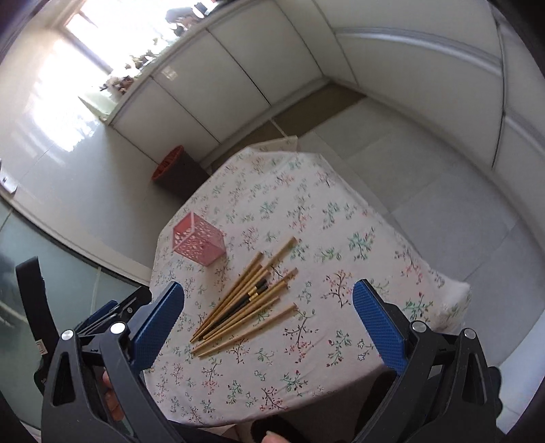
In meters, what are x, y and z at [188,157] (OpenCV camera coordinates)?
(-0.455, -0.383, 1.092)

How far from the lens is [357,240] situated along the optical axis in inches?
12.09

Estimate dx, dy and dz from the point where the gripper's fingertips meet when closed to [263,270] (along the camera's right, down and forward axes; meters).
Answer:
(-0.011, 0.046, 0.247)

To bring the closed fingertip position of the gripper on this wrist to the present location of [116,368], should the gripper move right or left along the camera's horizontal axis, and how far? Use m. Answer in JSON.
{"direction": "left", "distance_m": 0.051}

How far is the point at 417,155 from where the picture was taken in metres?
0.573

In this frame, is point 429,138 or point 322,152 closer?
point 429,138

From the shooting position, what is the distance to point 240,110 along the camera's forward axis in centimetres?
113.8

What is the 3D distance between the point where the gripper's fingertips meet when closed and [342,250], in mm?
218

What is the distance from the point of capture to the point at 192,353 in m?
0.368

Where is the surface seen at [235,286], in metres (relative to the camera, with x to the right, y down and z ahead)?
(-0.065, 0.118, 0.393)

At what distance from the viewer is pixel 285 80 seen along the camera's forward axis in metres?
1.047

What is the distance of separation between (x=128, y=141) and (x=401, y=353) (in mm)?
1477

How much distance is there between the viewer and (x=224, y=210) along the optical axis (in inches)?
21.42

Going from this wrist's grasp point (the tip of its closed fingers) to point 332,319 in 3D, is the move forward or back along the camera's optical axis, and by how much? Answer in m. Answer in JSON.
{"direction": "forward", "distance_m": 0.140}

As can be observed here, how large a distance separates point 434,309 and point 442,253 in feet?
1.083

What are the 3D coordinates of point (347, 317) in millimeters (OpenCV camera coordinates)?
(109, 128, 259)

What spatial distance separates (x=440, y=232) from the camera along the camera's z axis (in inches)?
17.07

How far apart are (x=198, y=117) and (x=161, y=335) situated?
128.9 cm

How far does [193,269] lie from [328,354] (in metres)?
0.382

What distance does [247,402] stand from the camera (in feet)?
0.845

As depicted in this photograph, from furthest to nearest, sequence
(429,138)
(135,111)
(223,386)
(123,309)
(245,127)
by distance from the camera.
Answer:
(245,127)
(135,111)
(429,138)
(223,386)
(123,309)

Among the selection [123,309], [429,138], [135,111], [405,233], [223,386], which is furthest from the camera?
[135,111]

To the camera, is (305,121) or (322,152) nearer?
(322,152)

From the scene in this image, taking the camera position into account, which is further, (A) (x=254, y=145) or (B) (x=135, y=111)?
(B) (x=135, y=111)

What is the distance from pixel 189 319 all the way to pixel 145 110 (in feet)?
3.839

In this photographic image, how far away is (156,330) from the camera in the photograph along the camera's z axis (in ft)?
0.248

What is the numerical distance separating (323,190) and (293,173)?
102 millimetres
